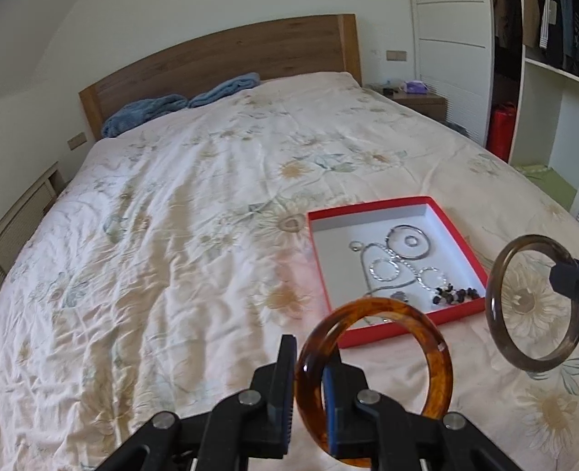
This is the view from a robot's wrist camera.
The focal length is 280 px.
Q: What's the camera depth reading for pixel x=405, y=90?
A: 1645 millimetres.
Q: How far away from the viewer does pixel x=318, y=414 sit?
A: 91 millimetres.
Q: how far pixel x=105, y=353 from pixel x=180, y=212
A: 320 millimetres.
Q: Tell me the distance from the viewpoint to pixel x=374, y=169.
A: 564 millimetres.
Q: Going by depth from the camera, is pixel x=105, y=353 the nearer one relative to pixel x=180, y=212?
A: Yes.
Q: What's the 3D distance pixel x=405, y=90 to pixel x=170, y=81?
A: 1544 millimetres.
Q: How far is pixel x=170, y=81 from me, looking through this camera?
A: 1481 millimetres.
